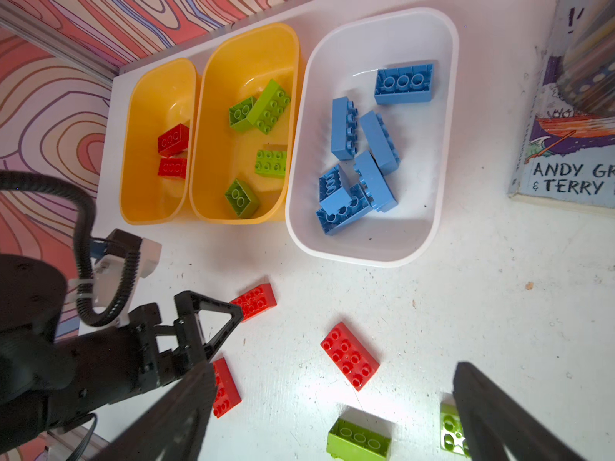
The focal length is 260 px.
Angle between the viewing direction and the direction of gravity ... 30 degrees
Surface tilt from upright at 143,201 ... 4 degrees
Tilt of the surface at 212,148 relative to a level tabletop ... 84 degrees
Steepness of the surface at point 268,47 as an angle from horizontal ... 85 degrees
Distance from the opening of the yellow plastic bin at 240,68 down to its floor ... 6.3 cm
